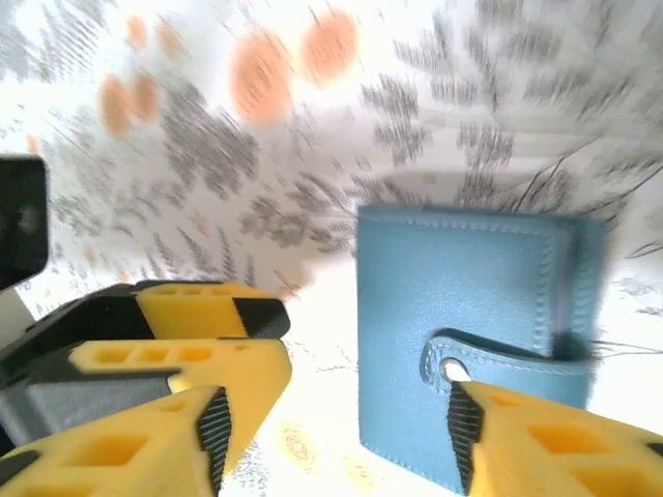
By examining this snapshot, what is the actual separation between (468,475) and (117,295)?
14.8cm

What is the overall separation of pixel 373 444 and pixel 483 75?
14.9cm

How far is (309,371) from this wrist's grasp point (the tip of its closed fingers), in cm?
12.1

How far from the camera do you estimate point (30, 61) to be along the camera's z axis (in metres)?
0.353

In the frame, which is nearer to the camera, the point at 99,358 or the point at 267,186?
the point at 99,358

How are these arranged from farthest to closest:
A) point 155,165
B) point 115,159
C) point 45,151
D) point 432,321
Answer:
1. point 45,151
2. point 115,159
3. point 155,165
4. point 432,321

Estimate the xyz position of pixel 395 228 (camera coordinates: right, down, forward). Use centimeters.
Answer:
(2.1, -0.7, 14.3)

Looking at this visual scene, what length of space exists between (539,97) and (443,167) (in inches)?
1.44

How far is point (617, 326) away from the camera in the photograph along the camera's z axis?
4.78 inches

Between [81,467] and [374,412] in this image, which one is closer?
[81,467]

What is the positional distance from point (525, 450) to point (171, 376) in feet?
0.284

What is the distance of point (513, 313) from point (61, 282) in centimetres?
45.1

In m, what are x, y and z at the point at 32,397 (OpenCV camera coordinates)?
(-0.077, 0.038, 0.102)

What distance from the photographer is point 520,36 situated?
0.400 ft

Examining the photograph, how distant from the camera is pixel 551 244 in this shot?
0.113m

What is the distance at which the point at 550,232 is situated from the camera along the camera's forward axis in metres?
0.113

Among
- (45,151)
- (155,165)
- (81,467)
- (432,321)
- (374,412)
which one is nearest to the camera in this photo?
(81,467)

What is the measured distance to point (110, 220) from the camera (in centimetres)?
31.7

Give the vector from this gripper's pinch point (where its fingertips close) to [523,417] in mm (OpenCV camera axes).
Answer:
(33, -5, -22)

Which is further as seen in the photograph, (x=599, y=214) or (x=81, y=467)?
(x=599, y=214)

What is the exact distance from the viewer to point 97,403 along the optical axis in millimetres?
103

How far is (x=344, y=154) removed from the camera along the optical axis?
0.170 metres

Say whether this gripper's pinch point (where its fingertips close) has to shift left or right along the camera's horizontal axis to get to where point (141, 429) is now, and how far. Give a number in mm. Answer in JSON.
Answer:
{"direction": "left", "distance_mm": 35}

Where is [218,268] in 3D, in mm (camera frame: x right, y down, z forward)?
(-69, 12, 241)

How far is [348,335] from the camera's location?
0.619 ft

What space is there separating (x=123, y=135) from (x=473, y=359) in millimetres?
268

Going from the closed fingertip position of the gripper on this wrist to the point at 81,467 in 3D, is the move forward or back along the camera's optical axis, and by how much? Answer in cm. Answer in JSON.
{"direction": "back", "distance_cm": 3.3}
